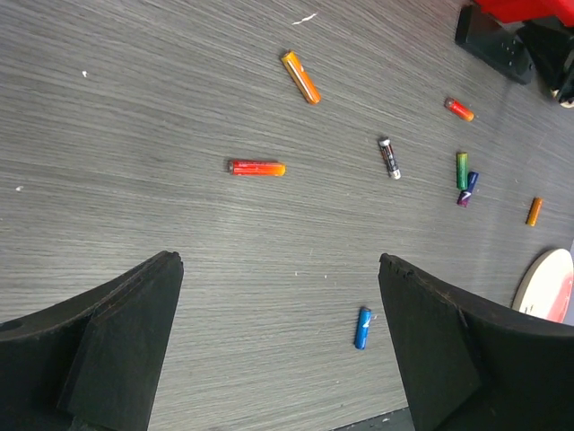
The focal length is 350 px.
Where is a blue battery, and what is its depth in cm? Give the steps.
Position in the image: (361, 328)
Edges: (358, 349), (366, 307)
Apparent span = √((366 − 358)² + (349 − 307)²) = 43 px
Actual span ≈ 4.6 cm
Distance = focal length × actual span ÷ apparent span = 350 × 4.6 ÷ 43 = 37.4 cm
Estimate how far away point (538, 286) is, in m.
0.58
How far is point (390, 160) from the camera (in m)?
0.34
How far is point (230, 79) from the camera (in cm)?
24.1
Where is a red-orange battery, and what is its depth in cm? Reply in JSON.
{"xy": [256, 167], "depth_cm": 25.6}
